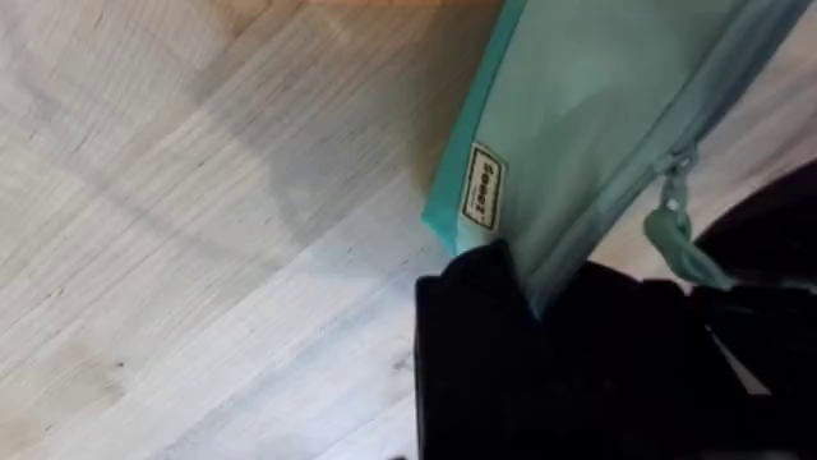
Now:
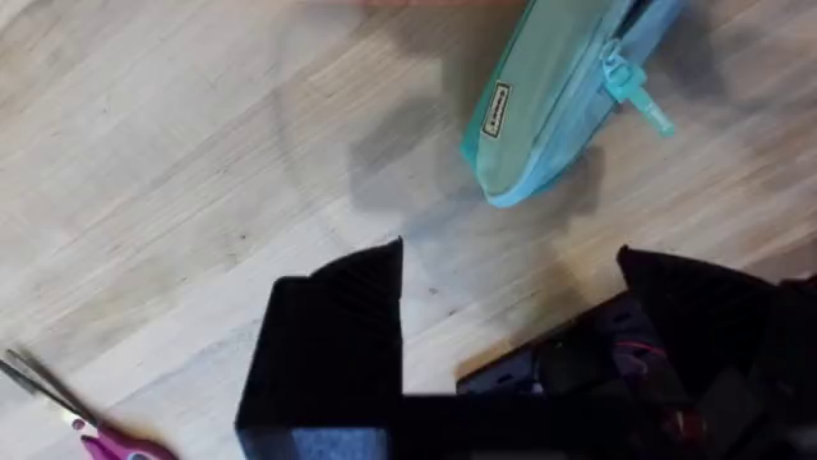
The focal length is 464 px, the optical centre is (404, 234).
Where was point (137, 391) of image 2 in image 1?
out of view
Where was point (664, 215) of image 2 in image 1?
hidden
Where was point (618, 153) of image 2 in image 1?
hidden
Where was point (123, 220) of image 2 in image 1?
out of view
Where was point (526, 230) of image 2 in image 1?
hidden
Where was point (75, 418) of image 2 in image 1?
out of view
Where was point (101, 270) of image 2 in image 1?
out of view
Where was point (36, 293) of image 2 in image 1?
out of view
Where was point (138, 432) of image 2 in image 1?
out of view
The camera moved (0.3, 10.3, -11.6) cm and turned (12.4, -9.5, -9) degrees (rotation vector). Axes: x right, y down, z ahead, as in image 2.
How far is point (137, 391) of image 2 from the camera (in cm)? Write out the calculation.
In image 1: out of view, so can't triangulate
Estimated depth ~ 43.1 cm
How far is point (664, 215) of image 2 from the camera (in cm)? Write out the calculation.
In image 1: hidden, so can't triangulate
Estimated depth ~ 36.9 cm
